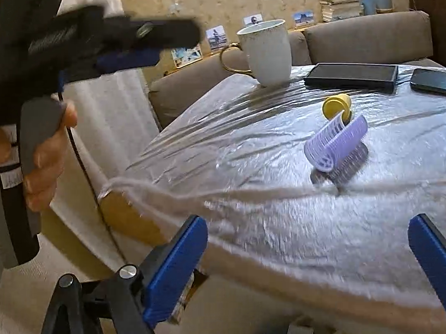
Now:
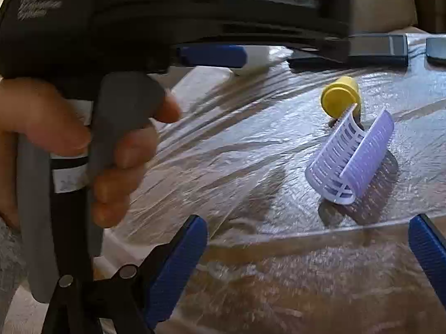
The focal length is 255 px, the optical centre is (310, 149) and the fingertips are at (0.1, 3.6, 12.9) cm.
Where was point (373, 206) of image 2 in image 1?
[347, 175]
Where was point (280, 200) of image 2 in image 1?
[286, 168]
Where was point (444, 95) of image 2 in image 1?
[416, 111]
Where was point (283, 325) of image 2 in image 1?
[276, 240]
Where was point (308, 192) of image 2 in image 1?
[305, 164]
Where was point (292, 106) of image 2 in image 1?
[303, 112]
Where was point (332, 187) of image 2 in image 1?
[321, 161]
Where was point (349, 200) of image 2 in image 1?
[330, 169]
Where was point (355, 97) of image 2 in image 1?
[345, 107]
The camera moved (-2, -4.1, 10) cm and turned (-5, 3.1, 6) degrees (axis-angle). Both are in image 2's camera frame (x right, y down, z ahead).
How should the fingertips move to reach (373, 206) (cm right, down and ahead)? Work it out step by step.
Same point in image 1: (347, 175)
Lens distortion: small
With the camera's turn undone = (347, 175) rotated by (5, -3.1, -6) degrees = (334, 149)
Shift in y = 149 - 206 = -57 px
Pixels from centre = 149 - 149 = 0 px
Depth = (focal length * move down - pixels from centre * move ahead) / shift = (255 * (-4.1) - 0 * 10) / (-57) = (-1045.5 - 0) / (-57) = -1045.5 / (-57) = 18.3 cm
Right of the camera: about 4.8 cm
Down from the camera: about 4.2 cm
Offset = (right, down, depth) - fingertips = (4.8, 4.2, 18.3) - (0.1, 3.6, 12.9) = (4.7, 0.6, 5.4) cm
Would closing now pinch that exact spot? no
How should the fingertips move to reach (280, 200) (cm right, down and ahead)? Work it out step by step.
Same point in image 1: (286, 168)
Lens distortion: small
With the camera's turn undone = (286, 168) rotated by (5, -3.1, -6) degrees = (273, 149)
Shift in y = 149 - 200 = -51 px
Pixels from centre = 149 - 149 = 0 px
Depth = (focal length * move down - pixels from centre * move ahead) / shift = (255 * (-4.1) - 0 * 10) / (-51) = (-1045.5 - 0) / (-51) = -1045.5 / (-51) = 20.5 cm
Right of the camera = (x - centre x) * depth / focal length = (280 - 310) * 20.5 / 255 = -2.4 cm
Down from the camera = (y - centre y) * depth / focal length = (200 - 149) * 20.5 / 255 = 4.1 cm
Offset = (right, down, depth) - fingertips = (-2.4, 4.1, 20.5) - (0.1, 3.6, 12.9) = (-2.5, 0.5, 7.6) cm
Would closing now pinch that exact spot? no
